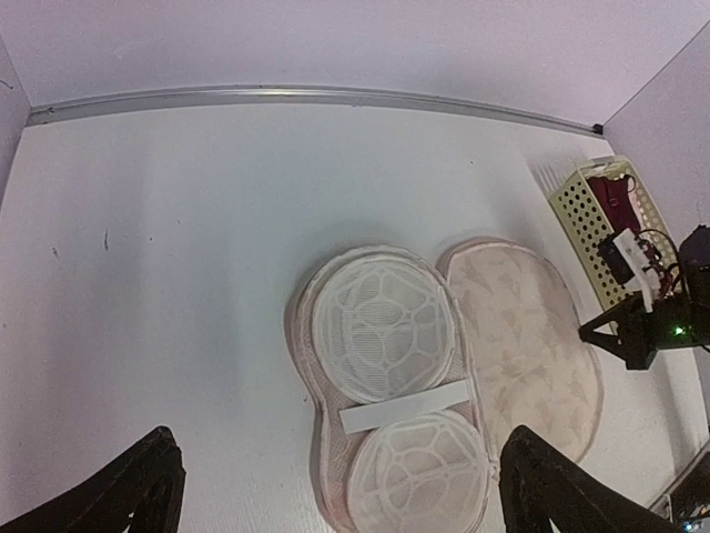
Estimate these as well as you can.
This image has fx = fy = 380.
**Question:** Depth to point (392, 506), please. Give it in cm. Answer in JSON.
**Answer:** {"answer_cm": 30.9}

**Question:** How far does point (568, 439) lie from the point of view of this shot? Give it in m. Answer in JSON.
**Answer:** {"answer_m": 0.383}

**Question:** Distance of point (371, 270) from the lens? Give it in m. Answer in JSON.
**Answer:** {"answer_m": 0.377}

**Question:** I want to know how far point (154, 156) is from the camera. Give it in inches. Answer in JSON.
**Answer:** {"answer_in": 15.5}

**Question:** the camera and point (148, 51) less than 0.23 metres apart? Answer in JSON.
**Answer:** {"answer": false}

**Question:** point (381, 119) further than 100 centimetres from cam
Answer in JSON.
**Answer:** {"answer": false}

